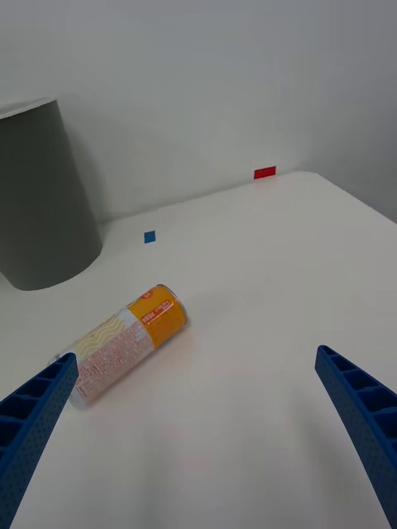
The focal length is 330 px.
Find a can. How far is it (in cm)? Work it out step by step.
Pixel: (121, 342)
Endpoints: (103, 323), (137, 365)
Apparent size = sqrt((137 - 103)**2 + (365 - 323)**2) = 54 px
Real size ~ 5.2 cm
Distance = focal length * real size / apparent size = 330 * 5.2 / 54 = 31.8 cm
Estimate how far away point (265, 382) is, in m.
0.285
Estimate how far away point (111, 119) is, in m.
0.534
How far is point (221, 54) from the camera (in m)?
0.509
